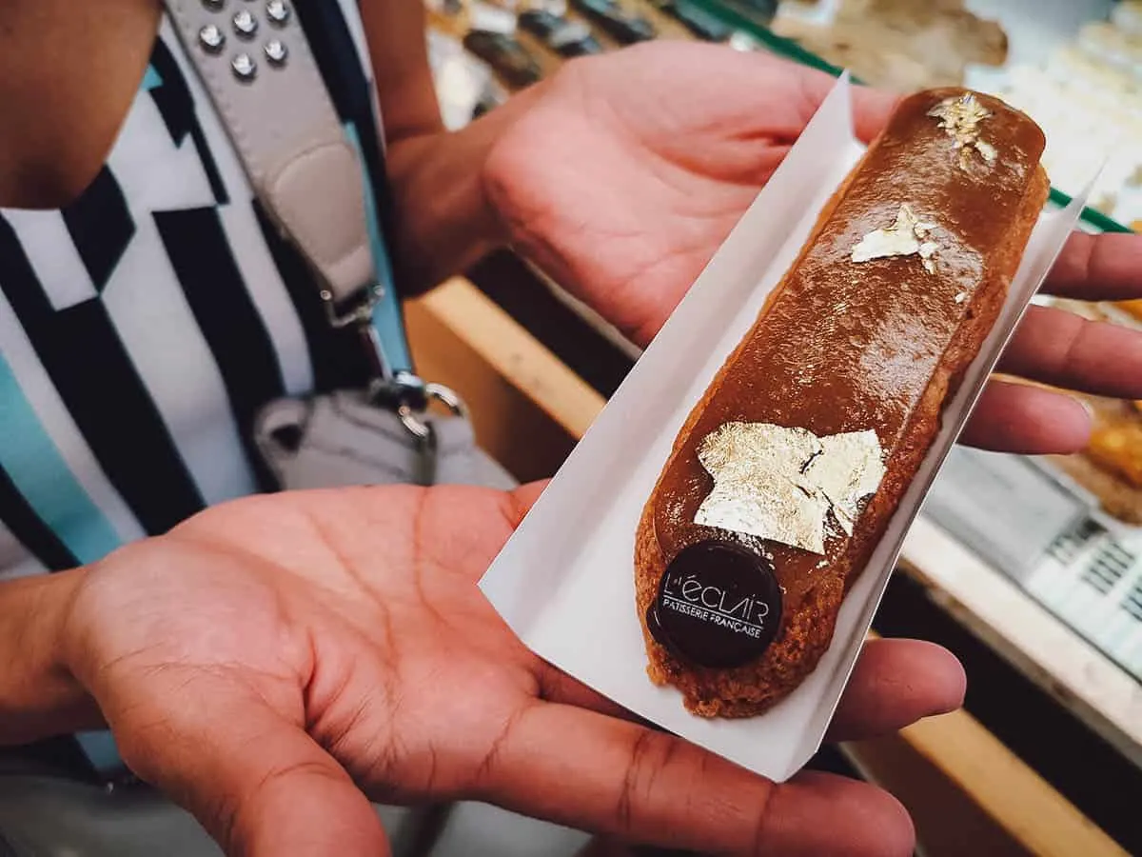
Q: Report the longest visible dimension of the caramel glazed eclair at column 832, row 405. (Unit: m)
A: 0.138 m
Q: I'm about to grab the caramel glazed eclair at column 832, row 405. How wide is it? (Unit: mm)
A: 44 mm
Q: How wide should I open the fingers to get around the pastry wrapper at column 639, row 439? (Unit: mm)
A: 70 mm
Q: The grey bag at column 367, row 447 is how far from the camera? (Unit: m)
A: 0.317 m
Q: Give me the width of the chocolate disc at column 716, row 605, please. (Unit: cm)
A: 2.5 cm
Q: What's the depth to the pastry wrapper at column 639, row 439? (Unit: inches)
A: 10.7 in
